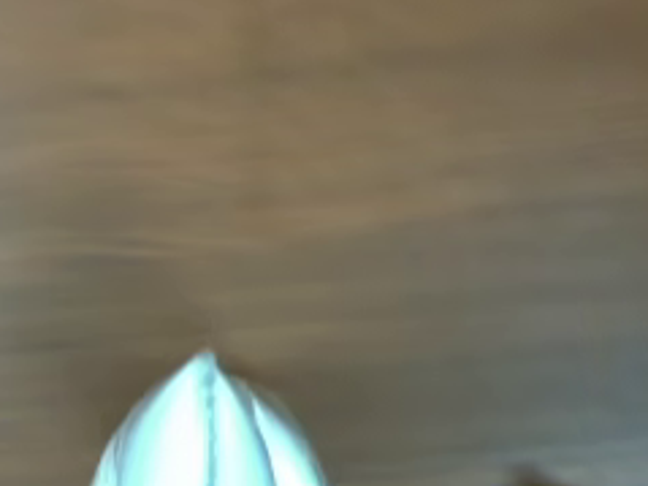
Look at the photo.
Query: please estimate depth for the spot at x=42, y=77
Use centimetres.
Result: 25.7
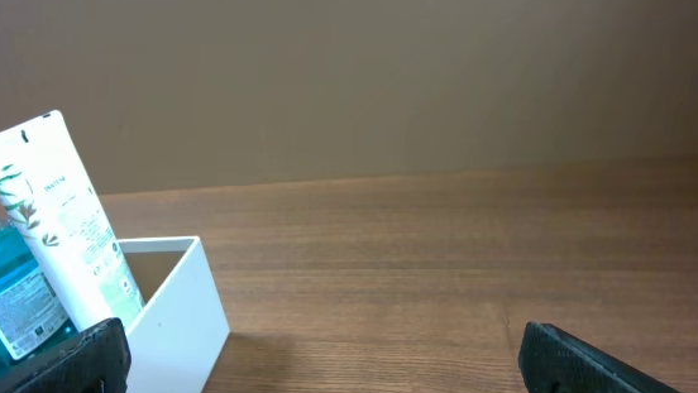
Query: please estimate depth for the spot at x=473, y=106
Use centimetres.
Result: 56.3
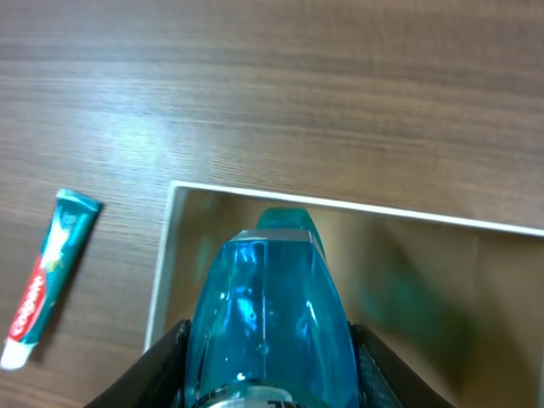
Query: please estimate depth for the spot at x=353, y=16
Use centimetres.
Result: 27.3
